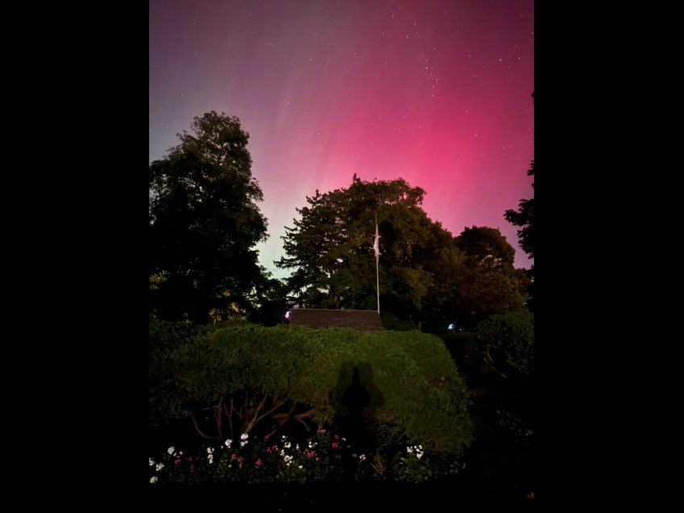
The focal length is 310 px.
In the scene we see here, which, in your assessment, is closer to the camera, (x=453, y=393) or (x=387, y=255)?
(x=453, y=393)

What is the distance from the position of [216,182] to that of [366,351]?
13.9 metres

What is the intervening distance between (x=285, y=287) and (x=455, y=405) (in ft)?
63.5

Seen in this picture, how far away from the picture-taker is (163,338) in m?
5.03

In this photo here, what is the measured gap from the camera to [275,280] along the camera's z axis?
18401 mm

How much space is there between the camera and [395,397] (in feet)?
17.2

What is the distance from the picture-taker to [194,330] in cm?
527

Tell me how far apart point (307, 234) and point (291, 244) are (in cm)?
186

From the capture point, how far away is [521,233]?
1428 centimetres

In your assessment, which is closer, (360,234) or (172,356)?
(172,356)

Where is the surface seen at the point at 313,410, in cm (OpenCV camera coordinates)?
(-52, 284, 576)

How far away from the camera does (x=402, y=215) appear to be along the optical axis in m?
20.9

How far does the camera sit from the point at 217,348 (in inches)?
202

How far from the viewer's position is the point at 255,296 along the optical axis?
17.6m

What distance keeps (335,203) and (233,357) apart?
18.4 m

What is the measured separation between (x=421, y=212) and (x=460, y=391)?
17377 mm

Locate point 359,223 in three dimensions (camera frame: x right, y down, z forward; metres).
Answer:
(1.18, -2.23, 20.99)

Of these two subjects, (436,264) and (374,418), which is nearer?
(374,418)

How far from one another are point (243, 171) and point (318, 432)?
14717 millimetres

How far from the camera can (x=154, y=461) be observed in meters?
5.14

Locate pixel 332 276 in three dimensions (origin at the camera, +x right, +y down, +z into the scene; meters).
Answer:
(-0.66, 1.34, 21.42)
